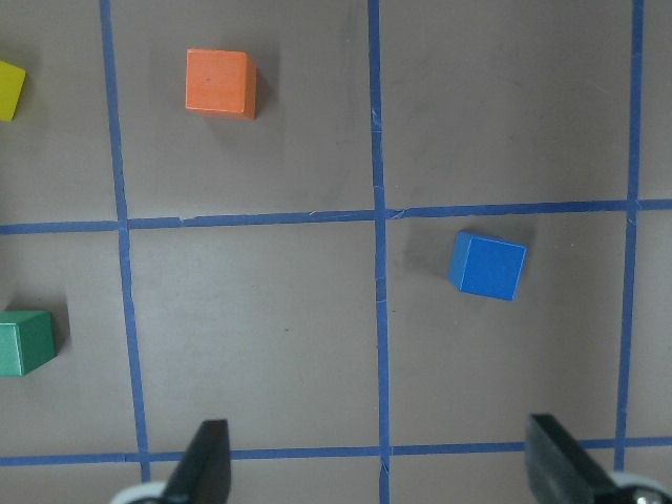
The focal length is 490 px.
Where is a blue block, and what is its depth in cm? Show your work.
Position in the image: (486, 265)
Endpoints: (451, 259), (520, 273)
Size in pixels = √((520 − 451)² + (273 − 259)²) = 70 px
Real size ≈ 6.2 cm
Distance from the camera = focal length × real size / size in pixels = 490 × 6.2 / 70 = 43.4 cm
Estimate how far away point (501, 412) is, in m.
0.486
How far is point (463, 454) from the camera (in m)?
0.493
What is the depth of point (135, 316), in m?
0.478
